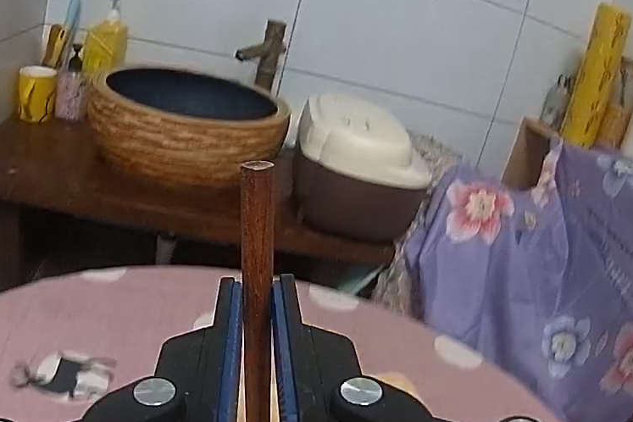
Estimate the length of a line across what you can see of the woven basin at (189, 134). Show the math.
True span ≈ 35.2 cm
Edge pixels: (86, 109), (278, 151)
Span in the image = √((278 - 86)² + (151 - 109)²) = 197 px
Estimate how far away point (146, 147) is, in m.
0.845
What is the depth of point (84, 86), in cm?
107.5
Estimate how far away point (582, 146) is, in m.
1.109
